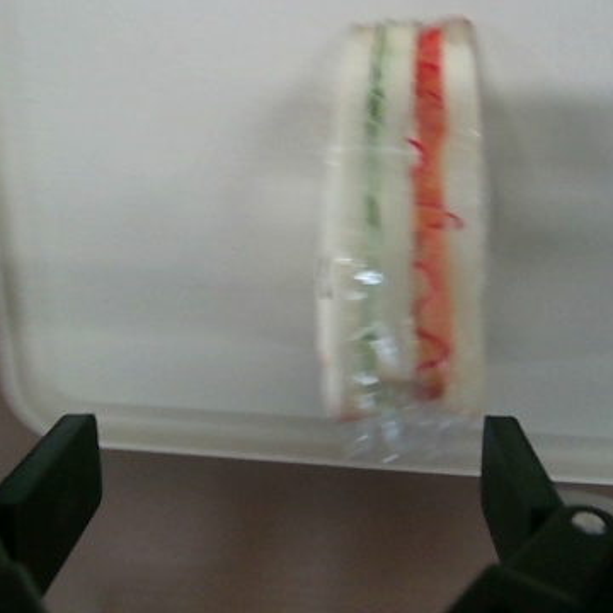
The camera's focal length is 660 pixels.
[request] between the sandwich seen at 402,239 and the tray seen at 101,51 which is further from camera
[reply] Of the sandwich seen at 402,239 and the tray seen at 101,51, the one sitting further away is the tray.
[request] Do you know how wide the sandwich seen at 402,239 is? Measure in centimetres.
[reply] The width of the sandwich seen at 402,239 is 5.0 centimeters.
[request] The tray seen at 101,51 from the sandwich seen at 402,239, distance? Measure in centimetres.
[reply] The real-world distance between the tray seen at 101,51 and the sandwich seen at 402,239 is approximately 15.5 centimeters.
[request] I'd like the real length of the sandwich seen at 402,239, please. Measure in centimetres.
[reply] Based on the photo, the length of the sandwich seen at 402,239 is estimated at 14.4 centimeters.
